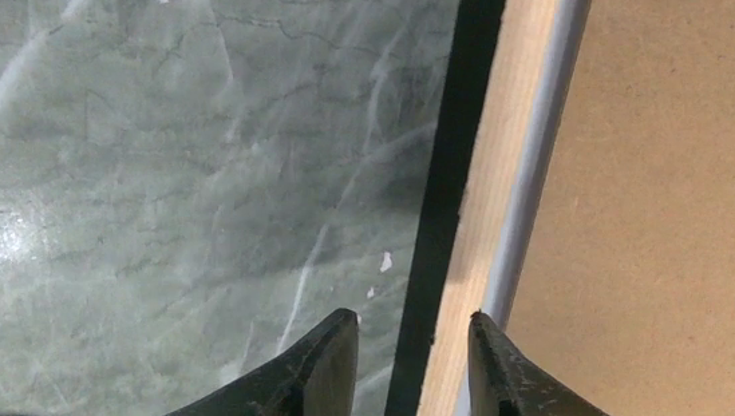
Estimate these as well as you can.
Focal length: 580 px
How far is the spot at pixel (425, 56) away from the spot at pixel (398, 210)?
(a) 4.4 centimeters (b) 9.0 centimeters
(a) 4.4 centimeters
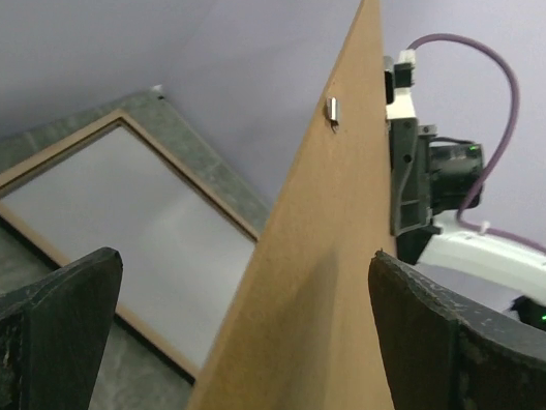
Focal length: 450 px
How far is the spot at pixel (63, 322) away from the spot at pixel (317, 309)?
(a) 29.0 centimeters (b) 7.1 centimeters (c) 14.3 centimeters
(b) 7.1 centimeters
